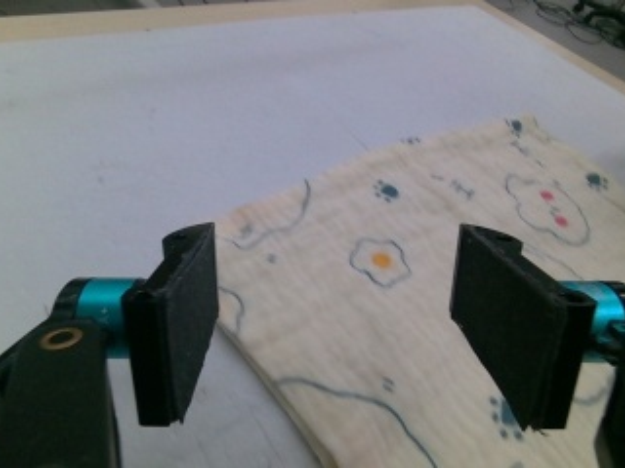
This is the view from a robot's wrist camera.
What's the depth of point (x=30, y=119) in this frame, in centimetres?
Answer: 21.2 cm.
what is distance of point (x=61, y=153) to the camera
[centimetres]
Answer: 20.2 cm.
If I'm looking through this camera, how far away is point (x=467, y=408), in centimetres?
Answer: 16.7 cm.
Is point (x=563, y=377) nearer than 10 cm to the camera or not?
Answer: Yes.
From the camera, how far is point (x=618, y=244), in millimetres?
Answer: 261 mm.
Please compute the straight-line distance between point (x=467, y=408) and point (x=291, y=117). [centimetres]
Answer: 18.8 cm.
